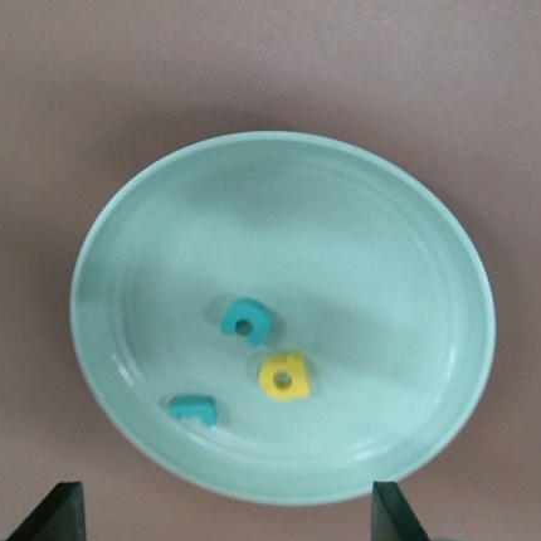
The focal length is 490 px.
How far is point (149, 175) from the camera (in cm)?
19.9
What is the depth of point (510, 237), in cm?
21.9
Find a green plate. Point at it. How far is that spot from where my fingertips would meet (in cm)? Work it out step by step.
Where the fingertips would meet: at (229, 491), depth ≈ 16.4 cm
Green plate: at (409, 263), depth ≈ 22.4 cm
Ahead = object depth - fingertip depth = 22.4 - 16.4 = 6.0 cm
Right of the fingertips ≈ 7.9 cm
Down from the fingertips ≈ -8.2 cm
Distance = √(ahead² + right² + down²) = √(6.0² + 7.9² + (-8.2)²) = 12.9 cm
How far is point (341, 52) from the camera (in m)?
0.195
